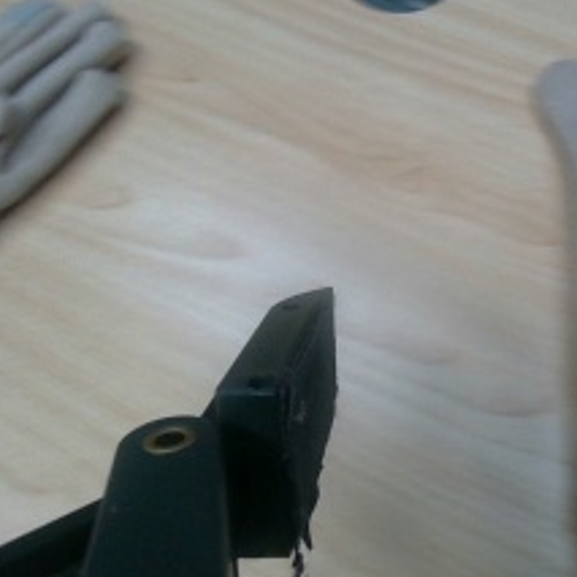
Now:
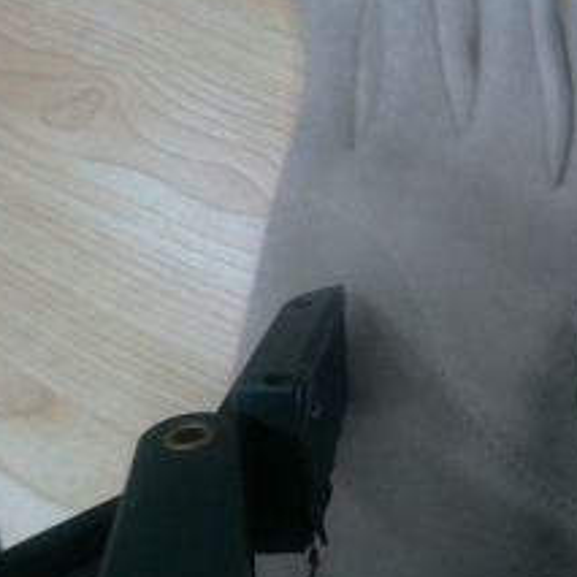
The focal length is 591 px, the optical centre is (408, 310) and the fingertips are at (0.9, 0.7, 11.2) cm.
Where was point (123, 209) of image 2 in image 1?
[460, 241]
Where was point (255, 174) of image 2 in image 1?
[538, 219]
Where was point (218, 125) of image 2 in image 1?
[504, 188]
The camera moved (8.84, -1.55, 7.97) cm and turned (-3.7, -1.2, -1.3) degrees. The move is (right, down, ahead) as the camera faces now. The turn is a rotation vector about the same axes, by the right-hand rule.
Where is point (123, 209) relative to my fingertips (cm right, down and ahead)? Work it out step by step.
Match in image 1: (460, 241)
Lens distortion: small
Without the rotation = (460, 241) rotated by (3.7, 1.2, 1.3) degrees = (475, 203)
Shift in x = 475 - 123 = 352 px
Pixels from centre = 475 - 408 = 67 px
Depth = (focal length * move right - pixels from centre * move ahead) / shift = (591 * 8.84 - 67 * 7.97) / 352 = (5224.44 - 533.99) / 352 = 4690.45 / 352 = 13.3 cm
Right of the camera = (x - centre x) * depth / focal length = (123 - 408) * 13.3 / 591 = -6.4 cm
Down from the camera = (y - centre y) * depth / focal length = (209 - 310) * 13.3 / 591 = -2.3 cm
Offset = (right, down, depth) - fingertips = (-6.4, -2.3, 13.3) - (0.9, 0.7, 11.2) = (-7.3, -3.0, 2.1) cm
Would closing now pinch that exact spot? no
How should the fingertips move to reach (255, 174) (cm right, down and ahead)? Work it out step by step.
Match in image 1: (538, 219)
Lens distortion: small
Without the rotation = (538, 219) rotated by (3.7, 1.2, 1.3) degrees = (555, 182)
Shift in x = 555 - 255 = 300 px
Pixels from centre = 555 - 408 = 147 px
Depth = (focal length * move right - pixels from centre * move ahead) / shift = (591 * 8.84 - 147 * 7.97) / 300 = (5224.44 - 1171.59) / 300 = 4052.85 / 300 = 13.5 cm
Right of the camera = (x - centre x) * depth / focal length = (255 - 408) * 13.5 / 591 = -3.5 cm
Down from the camera = (y - centre y) * depth / focal length = (174 - 310) * 13.5 / 591 = -3.1 cm
Offset = (right, down, depth) - fingertips = (-3.5, -3.1, 13.5) - (0.9, 0.7, 11.2) = (-4.4, -3.8, 2.3) cm
Would closing now pinch that exact spot? no
